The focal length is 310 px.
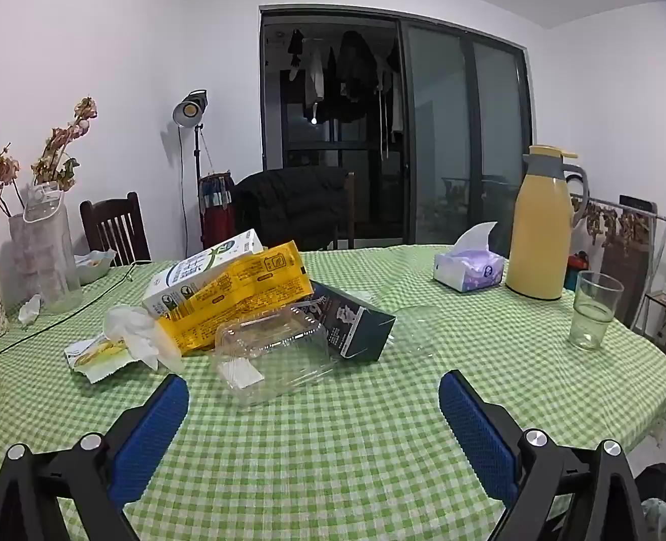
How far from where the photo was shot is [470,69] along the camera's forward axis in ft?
6.543

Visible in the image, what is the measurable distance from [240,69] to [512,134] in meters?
2.242

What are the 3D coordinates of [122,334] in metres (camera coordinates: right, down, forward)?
(-0.281, 0.084, 0.341)

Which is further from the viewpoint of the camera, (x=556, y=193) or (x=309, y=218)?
(x=309, y=218)

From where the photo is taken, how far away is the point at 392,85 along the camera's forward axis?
2.913 meters

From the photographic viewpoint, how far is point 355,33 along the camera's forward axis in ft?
7.637

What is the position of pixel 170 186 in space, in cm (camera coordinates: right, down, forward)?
(-101.8, -54.6, 172.7)

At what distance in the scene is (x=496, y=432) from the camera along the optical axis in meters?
0.070

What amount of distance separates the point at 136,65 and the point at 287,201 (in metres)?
1.145

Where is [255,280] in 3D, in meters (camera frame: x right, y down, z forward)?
(-0.103, 0.013, 0.403)

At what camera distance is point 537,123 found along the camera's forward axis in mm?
2112

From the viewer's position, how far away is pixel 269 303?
15.55 inches

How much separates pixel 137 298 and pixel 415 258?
679mm

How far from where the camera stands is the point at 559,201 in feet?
1.569

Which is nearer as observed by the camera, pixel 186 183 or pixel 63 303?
pixel 63 303

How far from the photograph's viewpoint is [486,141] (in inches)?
86.71

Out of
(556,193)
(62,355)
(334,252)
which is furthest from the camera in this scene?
(334,252)

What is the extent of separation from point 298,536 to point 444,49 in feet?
9.219

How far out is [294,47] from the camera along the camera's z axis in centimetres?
237.4

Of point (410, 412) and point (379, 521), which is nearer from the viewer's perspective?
point (379, 521)

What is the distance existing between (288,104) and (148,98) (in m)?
2.301

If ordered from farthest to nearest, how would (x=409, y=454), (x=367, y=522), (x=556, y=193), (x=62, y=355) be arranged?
(x=556, y=193)
(x=62, y=355)
(x=409, y=454)
(x=367, y=522)

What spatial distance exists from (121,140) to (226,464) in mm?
1482
